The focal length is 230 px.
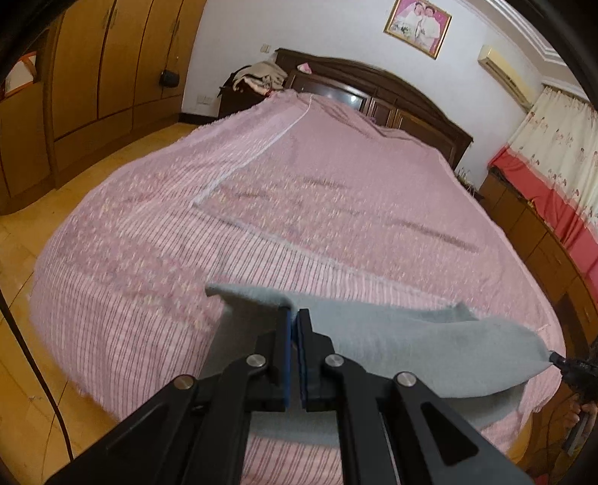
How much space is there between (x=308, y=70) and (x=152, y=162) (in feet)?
6.609

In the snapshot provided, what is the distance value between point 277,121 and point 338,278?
839 millimetres

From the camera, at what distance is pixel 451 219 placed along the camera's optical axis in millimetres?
650

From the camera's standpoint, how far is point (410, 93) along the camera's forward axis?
171.2 centimetres

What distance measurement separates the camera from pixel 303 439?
0.149m

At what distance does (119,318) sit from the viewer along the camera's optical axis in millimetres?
183

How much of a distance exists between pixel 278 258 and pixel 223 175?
0.693 feet

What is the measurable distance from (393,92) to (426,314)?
2243 mm

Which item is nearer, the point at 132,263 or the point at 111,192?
the point at 132,263

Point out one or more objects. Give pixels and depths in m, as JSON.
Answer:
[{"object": "pink bedspread", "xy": [337, 208], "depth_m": 0.440}]

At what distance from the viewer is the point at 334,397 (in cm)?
6.2

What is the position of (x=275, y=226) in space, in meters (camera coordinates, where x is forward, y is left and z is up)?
(0.341, 0.035, 0.024)

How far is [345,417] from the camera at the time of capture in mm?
50

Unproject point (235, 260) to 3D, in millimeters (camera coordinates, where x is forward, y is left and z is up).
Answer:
(273, 77, -21)

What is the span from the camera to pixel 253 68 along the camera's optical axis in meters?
1.615

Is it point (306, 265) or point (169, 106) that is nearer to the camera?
point (306, 265)

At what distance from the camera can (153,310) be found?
0.203m

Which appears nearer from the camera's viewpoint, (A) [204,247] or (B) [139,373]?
(B) [139,373]
